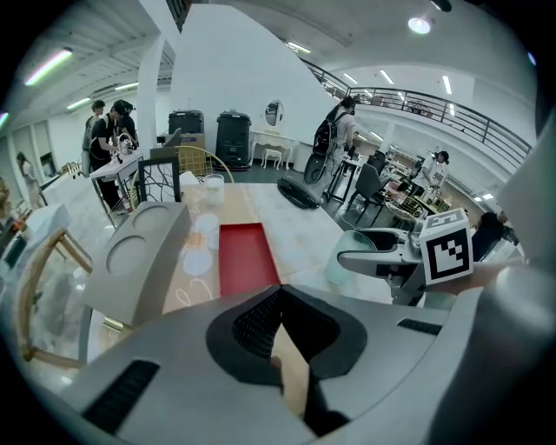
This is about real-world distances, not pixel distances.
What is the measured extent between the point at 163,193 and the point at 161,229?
15.6 cm

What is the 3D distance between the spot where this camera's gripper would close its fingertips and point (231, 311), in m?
0.058

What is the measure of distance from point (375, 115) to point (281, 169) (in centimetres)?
396.0

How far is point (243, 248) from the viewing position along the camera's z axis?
0.270m

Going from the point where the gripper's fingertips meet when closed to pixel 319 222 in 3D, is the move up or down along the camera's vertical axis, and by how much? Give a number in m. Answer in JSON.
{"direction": "up", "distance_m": 0.051}

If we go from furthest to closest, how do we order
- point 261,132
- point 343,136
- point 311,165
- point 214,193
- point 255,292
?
point 261,132, point 311,165, point 343,136, point 214,193, point 255,292

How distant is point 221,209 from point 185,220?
0.400ft

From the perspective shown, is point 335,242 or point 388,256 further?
point 335,242

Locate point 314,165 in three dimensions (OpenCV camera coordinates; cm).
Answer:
(45.9, -71.9, 157.9)

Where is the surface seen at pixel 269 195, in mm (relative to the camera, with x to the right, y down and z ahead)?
(-34, -96, 473)

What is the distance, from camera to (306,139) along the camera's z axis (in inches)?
117.98

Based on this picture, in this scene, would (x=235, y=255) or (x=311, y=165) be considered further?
(x=311, y=165)

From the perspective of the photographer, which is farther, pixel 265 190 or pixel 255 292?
pixel 265 190

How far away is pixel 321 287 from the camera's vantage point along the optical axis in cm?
23.5

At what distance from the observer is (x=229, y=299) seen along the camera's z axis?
0.080m

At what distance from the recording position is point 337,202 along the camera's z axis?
86.50 inches

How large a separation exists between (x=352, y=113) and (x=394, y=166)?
3788 millimetres

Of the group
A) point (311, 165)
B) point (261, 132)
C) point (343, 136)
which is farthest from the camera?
point (261, 132)

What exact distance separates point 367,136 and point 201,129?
16.113 feet

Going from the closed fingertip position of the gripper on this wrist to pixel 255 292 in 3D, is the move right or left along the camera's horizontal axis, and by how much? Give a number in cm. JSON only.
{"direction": "left", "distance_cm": 2.6}

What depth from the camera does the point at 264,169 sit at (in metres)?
2.666

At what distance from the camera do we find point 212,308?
2.62 inches

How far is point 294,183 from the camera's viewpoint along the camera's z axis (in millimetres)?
478

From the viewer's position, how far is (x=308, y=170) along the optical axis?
1.662 meters

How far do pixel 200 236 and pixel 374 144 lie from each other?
548.0cm

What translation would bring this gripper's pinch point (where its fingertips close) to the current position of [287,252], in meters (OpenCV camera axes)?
(0.012, 0.017, 0.180)

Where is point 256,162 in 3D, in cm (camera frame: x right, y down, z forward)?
(-51.8, -137.3, 285.6)
